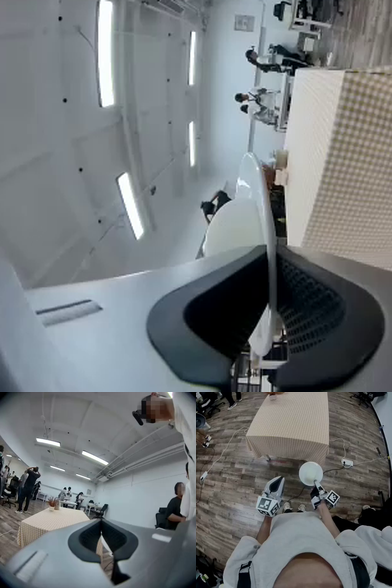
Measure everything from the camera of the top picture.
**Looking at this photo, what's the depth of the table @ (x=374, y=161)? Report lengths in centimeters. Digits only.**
34.5

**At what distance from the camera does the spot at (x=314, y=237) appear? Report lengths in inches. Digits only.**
22.1

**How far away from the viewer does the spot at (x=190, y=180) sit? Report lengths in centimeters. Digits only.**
648.6

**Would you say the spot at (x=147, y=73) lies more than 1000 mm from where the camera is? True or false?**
True.

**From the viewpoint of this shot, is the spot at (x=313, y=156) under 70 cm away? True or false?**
True.

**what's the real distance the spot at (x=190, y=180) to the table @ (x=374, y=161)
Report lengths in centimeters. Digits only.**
618.7

